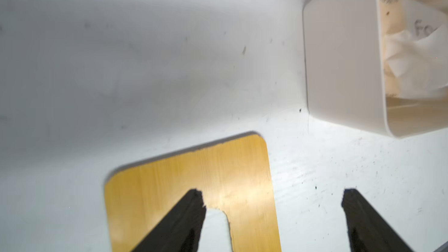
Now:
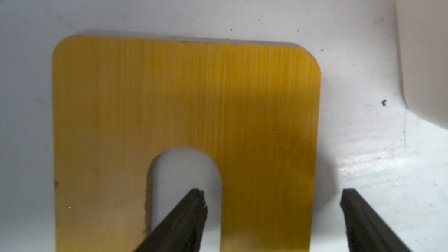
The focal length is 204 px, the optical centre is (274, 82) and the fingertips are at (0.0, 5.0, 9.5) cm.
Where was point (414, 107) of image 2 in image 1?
[312, 112]
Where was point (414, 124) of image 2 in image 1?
[312, 121]
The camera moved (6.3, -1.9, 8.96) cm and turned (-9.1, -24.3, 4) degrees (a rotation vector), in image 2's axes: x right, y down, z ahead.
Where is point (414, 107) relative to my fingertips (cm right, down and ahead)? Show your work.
Same point in image 1: (312, 112)
Lens distortion: small
Without the rotation = (312, 112) rotated by (9.1, 24.3, -4) degrees = (416, 75)
Disparity in y = 75 − 107 = -32 px
Pixels from centre = 75 − 82 = -7 px
Depth = (focal length × move down − pixels from centre × move ahead) / disparity = (204 × (-1.9) − (-7) × 8.96) / (-32) = (-387.6 − (-62.72)) / (-32) = -324.88 / (-32) = 10.2 cm
Right of the camera = (x − centre x) × depth / focal length = (414 − 274) × 10.2 / 204 = 7.0 cm
Down from the camera = (y − centre y) × depth / focal length = (107 − 82) × 10.2 / 204 = 1.2 cm
From the fingertips = (right, down, depth) − fingertips = (7.0, 1.2, 10.2) − (0.0, 5.0, 9.5) = (7.0, -3.8, 0.7) cm
Is that point where the fingertips would close? no
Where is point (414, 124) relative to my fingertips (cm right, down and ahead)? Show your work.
Same point in image 1: (312, 121)
Lens distortion: small
Without the rotation = (312, 121) rotated by (9.1, 24.3, -4) degrees = (416, 85)
Disparity in y = 85 − 124 = -39 px
Pixels from centre = 85 − 82 = 3 px
Depth = (focal length × move down − pixels from centre × move ahead) / disparity = (204 × (-1.9) − 3 × 8.96) / (-39) = (-387.6 − 26.88) / (-39) = -414.48 / (-39) = 10.6 cm
Right of the camera = (x − centre x) × depth / focal length = (414 − 274) × 10.6 / 204 = 7.3 cm
Down from the camera = (y − centre y) × depth / focal length = (124 − 82) × 10.6 / 204 = 2.2 cm
From the fingertips = (right, down, depth) − fingertips = (7.3, 2.2, 10.6) − (0.0, 5.0, 9.5) = (7.3, -2.8, 1.1) cm
Is that point where the fingertips would close? no
